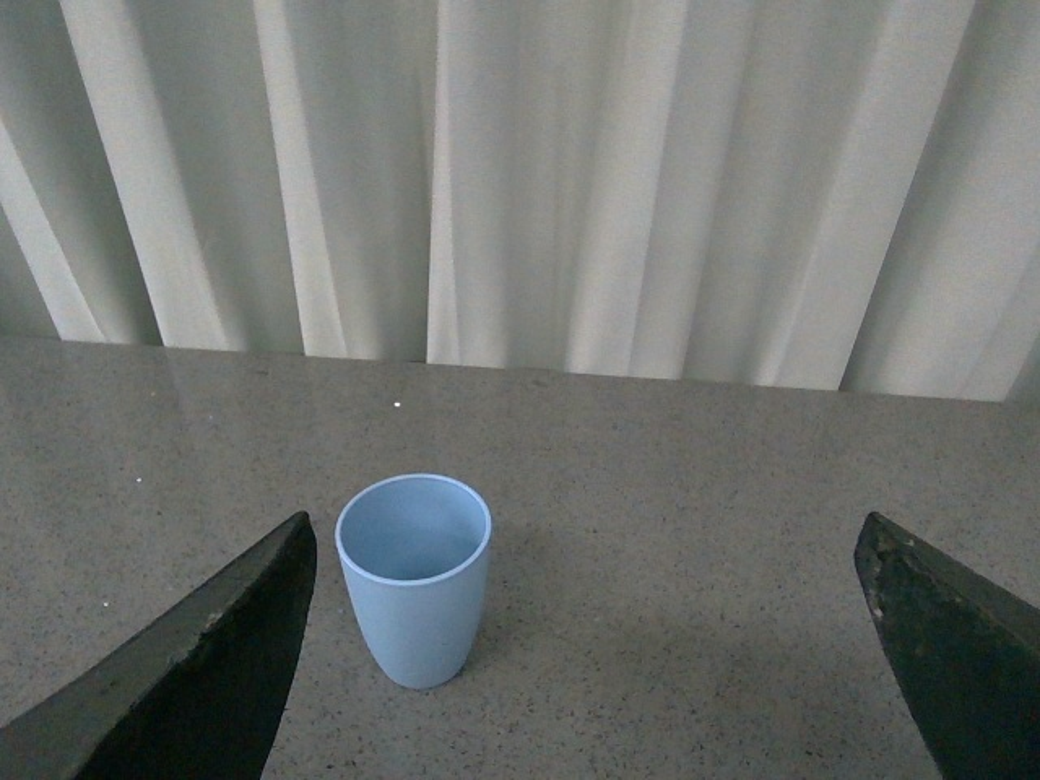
The real width of the blue cup is roughly seven centimetres.
